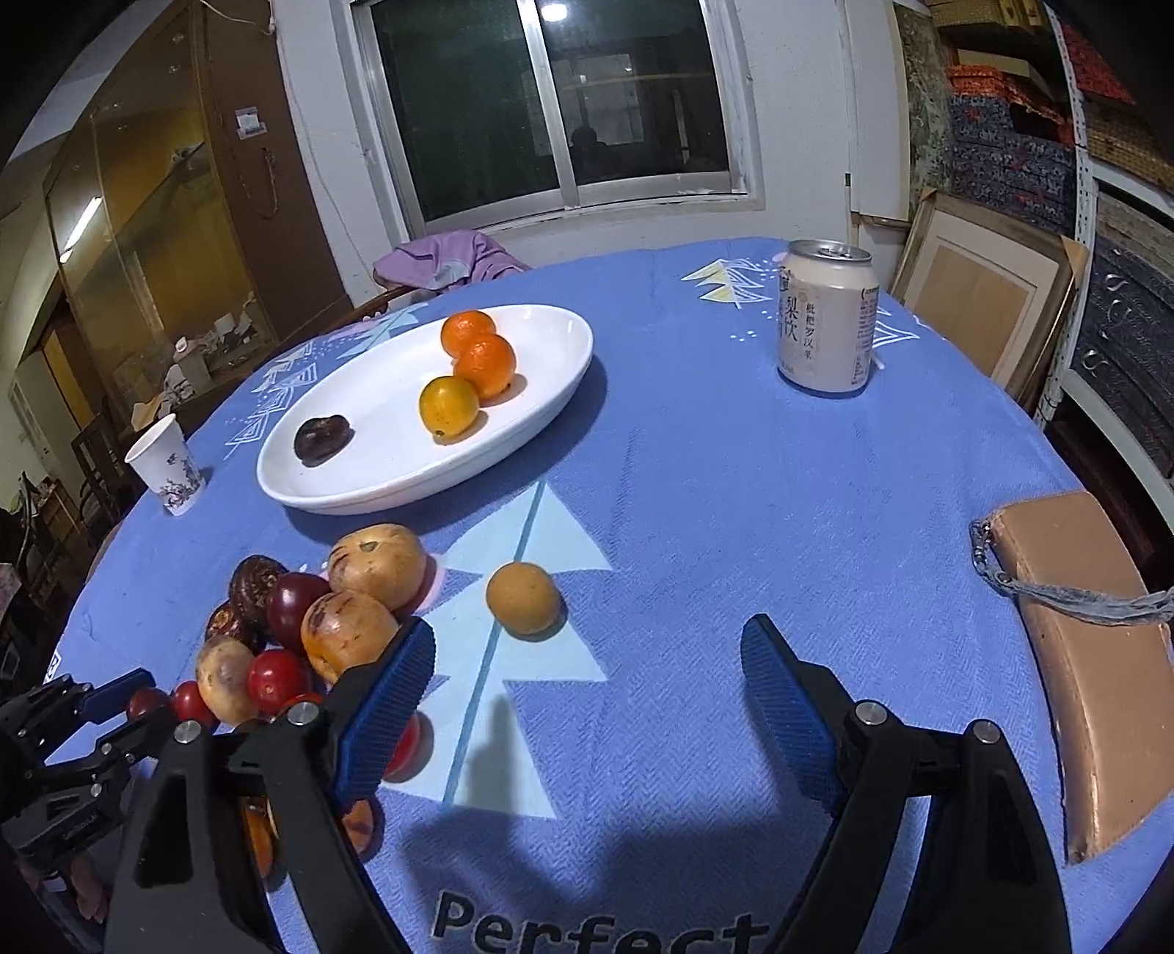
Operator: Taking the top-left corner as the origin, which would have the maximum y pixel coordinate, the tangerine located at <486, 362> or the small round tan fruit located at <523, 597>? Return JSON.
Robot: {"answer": "the small round tan fruit"}
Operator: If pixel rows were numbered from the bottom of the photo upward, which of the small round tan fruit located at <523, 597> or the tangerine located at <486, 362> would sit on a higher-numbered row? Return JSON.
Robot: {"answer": "the tangerine"}
